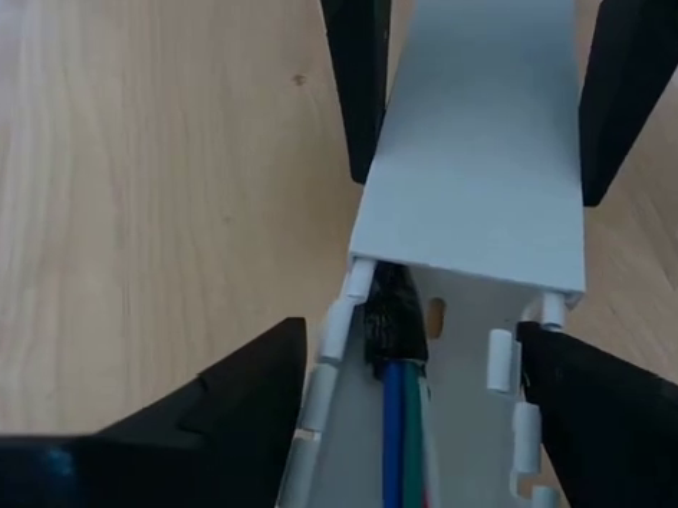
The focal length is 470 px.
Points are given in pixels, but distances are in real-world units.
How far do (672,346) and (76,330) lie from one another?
0.187 meters

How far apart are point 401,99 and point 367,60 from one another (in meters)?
0.024

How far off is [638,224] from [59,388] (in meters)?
0.194

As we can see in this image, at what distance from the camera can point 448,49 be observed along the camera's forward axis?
0.140m

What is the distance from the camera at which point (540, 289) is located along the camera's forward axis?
0.334 ft

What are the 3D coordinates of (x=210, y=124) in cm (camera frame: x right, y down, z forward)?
(-5.0, -5.1, 18.6)

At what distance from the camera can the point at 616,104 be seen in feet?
0.343

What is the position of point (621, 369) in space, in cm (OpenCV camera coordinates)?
(4.7, 1.9, 7.4)

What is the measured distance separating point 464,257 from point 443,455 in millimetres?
60

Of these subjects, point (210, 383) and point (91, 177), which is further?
point (91, 177)

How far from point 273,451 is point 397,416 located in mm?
41

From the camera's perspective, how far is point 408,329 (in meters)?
0.115

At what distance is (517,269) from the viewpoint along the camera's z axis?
10.2cm

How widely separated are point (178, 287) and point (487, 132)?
0.355ft

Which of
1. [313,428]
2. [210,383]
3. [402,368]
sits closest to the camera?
[210,383]

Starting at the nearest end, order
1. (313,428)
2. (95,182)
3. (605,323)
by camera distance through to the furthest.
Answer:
(313,428) < (605,323) < (95,182)

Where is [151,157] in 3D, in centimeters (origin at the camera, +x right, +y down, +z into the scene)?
(-7.1, -3.7, 18.2)

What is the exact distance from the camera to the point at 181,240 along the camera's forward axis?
0.542ft

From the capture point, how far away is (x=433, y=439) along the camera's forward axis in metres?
0.127

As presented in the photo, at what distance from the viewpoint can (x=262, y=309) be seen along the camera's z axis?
0.152m

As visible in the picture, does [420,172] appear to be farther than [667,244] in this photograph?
No

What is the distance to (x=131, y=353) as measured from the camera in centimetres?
14.9

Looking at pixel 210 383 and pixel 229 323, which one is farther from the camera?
pixel 229 323
